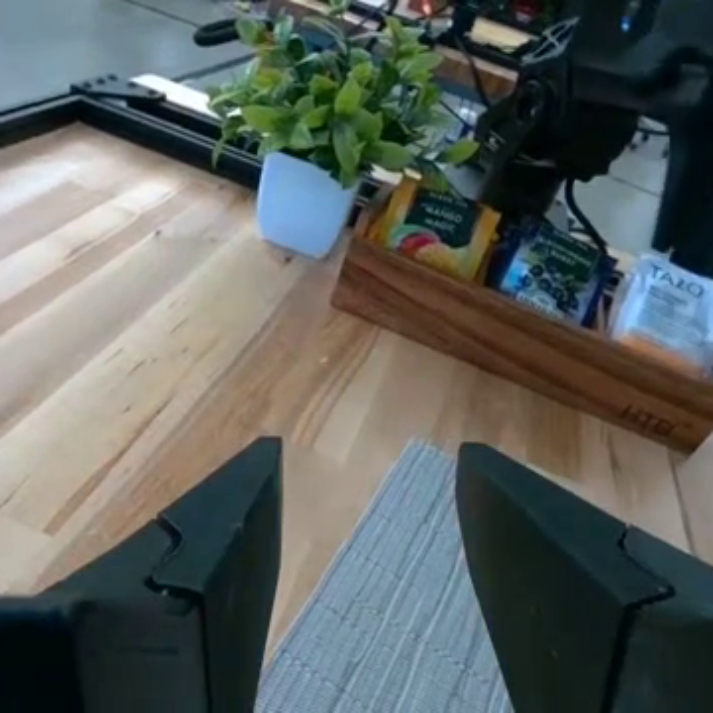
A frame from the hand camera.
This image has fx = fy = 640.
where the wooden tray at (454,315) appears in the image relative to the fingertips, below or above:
Above.
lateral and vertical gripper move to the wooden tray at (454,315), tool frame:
Right by 2.7 inches; down by 2.1 inches.
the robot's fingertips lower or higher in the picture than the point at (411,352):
Lower.
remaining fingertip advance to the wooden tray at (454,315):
11.2 inches.
